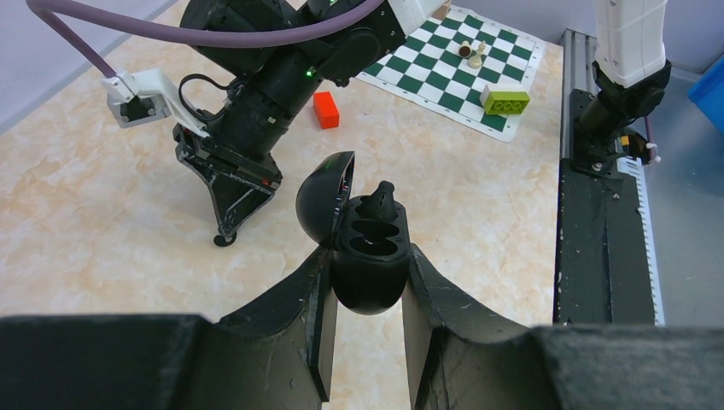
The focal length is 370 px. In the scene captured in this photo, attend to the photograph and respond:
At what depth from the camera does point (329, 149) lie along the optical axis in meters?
0.512

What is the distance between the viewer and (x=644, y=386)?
0.100 feet

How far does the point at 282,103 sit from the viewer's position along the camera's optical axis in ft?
1.091

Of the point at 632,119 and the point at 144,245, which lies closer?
the point at 144,245

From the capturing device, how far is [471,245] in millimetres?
460

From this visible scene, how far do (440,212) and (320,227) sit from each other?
38.0 cm

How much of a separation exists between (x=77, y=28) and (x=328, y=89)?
1.223 feet

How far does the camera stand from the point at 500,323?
0.072 m

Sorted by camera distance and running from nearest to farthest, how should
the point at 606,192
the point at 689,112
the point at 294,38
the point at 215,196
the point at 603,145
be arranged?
1. the point at 294,38
2. the point at 215,196
3. the point at 606,192
4. the point at 603,145
5. the point at 689,112

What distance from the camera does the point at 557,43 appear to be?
81.5cm

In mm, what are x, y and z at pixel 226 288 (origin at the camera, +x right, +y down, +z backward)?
(-150, 88, -390)

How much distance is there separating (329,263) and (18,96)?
1.993ft

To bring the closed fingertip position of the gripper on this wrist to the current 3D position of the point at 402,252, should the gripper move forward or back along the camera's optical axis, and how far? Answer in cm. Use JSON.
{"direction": "back", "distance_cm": 3.8}

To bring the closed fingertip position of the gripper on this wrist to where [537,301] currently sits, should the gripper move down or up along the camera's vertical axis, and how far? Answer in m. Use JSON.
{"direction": "down", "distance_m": 0.093}

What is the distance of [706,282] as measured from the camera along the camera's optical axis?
18.54 inches

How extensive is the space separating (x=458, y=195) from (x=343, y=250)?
411 millimetres

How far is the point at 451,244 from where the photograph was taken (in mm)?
456

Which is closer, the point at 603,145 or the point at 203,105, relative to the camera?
the point at 203,105

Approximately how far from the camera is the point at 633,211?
0.520 meters

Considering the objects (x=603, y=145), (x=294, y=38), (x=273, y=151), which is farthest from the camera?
(x=603, y=145)

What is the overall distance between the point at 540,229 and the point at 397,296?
17.04 inches

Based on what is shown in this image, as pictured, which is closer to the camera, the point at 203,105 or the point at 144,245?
the point at 144,245

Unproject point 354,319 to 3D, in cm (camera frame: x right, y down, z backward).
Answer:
(-1.4, 12.1, -39.1)

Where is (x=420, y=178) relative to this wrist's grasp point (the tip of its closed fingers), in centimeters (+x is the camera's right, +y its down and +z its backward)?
(7.2, -5.5, -35.7)

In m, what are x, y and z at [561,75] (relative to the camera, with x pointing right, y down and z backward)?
(0.364, -0.244, -0.690)

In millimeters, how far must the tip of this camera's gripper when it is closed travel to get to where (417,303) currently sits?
61

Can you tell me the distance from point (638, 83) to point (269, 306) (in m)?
0.570
